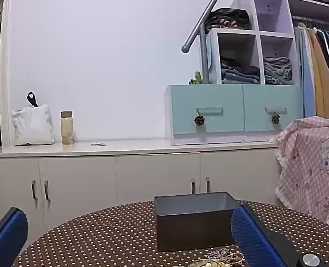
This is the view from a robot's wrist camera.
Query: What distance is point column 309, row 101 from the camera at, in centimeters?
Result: Maybe 119.1cm.
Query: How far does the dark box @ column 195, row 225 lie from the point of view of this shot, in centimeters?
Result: Depth: 38.0cm.
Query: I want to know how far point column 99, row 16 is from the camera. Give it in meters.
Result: 1.510m from the camera.
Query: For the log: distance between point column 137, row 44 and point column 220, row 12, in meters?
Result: Approximately 0.564m.
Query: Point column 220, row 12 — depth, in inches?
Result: Approximately 48.9in.
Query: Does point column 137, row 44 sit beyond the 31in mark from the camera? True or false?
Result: True.
